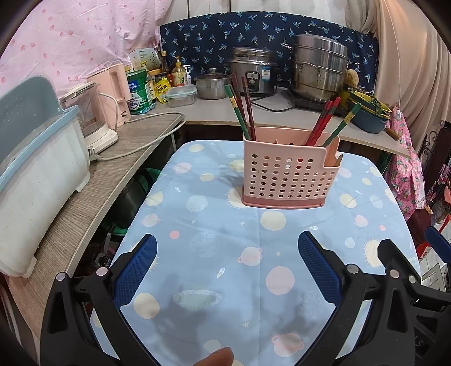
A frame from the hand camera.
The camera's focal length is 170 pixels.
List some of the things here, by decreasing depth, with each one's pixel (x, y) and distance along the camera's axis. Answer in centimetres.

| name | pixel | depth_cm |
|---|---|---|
| stainless steel pot | [211, 86] | 73.1 |
| clear plastic food container | [176, 96] | 68.2 |
| metal steamer pot | [259, 66] | 67.9 |
| green can | [140, 103] | 66.4 |
| metal steamer pot | [320, 63] | 52.7 |
| pink plastic utensil holder | [280, 172] | 28.7 |
| red chopstick | [328, 105] | 25.6 |
| red chopstick | [330, 113] | 25.0 |
| red chopstick | [235, 88] | 24.5 |
| green chopstick | [348, 117] | 19.5 |

